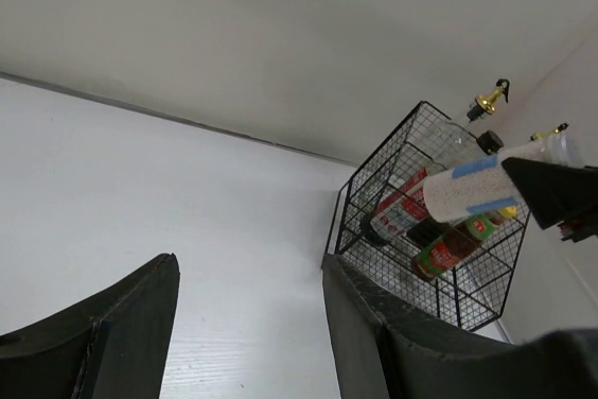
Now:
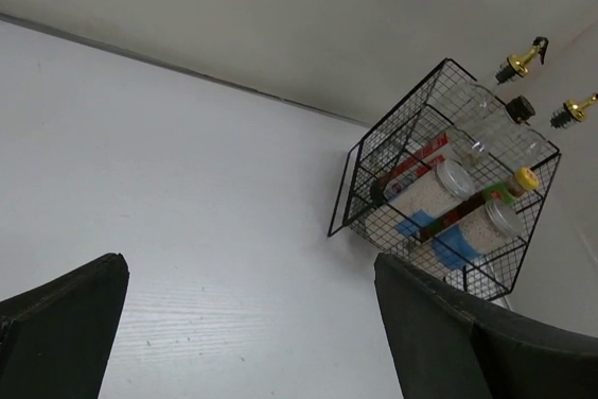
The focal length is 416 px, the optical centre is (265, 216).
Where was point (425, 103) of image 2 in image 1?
[405, 141]
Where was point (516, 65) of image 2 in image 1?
[484, 104]
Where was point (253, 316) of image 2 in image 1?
[252, 345]
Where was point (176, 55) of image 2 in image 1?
[175, 107]
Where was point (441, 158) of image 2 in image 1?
[423, 190]
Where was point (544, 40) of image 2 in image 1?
[505, 82]
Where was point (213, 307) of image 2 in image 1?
[213, 336]
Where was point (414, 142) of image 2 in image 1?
[397, 177]
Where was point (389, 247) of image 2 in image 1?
[380, 277]
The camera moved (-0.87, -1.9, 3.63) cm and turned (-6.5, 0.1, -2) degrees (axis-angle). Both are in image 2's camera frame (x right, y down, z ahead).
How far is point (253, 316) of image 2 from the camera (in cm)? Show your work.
In image 1: (252, 345)
Lens distortion: small
Without the rotation = (252, 345) rotated by (6.5, -0.1, 2) degrees = (248, 294)
Parallax in y = 294 - 316 = -22 px
Pixels from centre = 294 - 216 = 78 px
Depth = (focal length * move down - pixels from centre * move ahead) / parallax = (416 * (-1.9) - 78 * 3.63) / (-22) = (-790.4 - 283.14) / (-22) = -1073.54 / (-22) = 48.8 cm
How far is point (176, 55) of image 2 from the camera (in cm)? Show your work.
In image 1: (175, 107)
Lens distortion: small
Without the rotation = (175, 107) rotated by (6.5, -0.1, 2) degrees = (176, 51)
Parallax in y = 51 - 55 = -4 px, too small to triangulate
Depth by eye ≈ 65.8 cm
